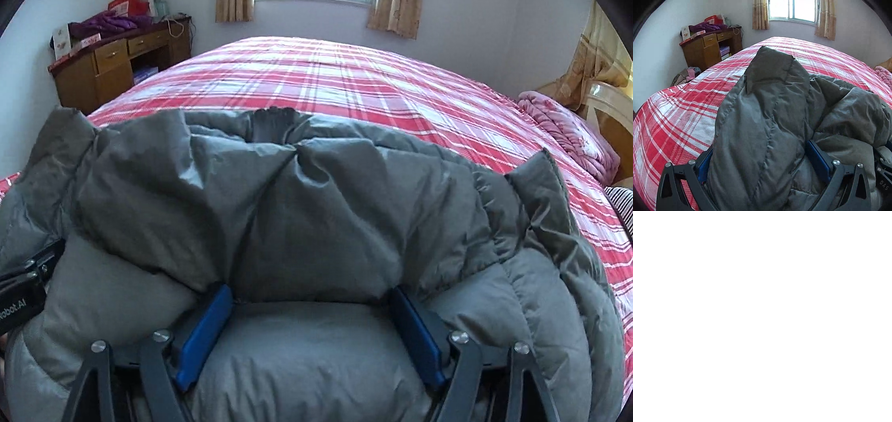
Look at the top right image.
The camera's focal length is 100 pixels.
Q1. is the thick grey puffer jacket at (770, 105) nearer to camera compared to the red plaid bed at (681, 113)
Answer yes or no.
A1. yes

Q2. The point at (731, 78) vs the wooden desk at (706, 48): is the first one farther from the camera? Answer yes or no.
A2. no

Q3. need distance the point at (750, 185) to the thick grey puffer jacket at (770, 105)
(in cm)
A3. ~7.1 centimeters

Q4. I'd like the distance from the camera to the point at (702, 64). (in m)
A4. I'd say 1.113 meters.

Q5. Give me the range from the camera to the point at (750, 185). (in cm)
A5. Maybe 6.0 centimeters.

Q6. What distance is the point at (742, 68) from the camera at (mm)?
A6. Depth: 254 millimeters.

